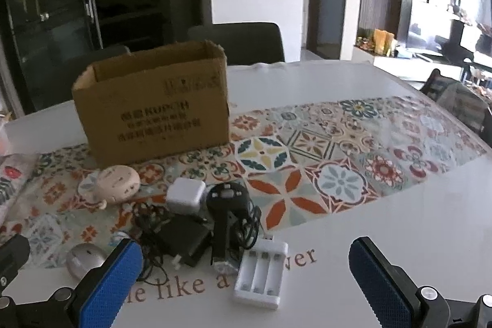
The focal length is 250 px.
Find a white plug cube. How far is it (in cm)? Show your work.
Location: (184, 195)
Edge pixels: (166, 193), (202, 199)
Span in pixels = √((202 - 166)² + (199 - 193)²) = 36 px
Physical span ≈ 4.6 cm
Depth = focal length × physical span / span in pixels = 250 × 4.6 / 36 = 31.9 cm
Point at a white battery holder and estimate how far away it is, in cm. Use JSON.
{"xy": [260, 276], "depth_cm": 24.7}
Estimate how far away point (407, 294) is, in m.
0.062
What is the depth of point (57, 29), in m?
1.107
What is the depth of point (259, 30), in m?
0.850
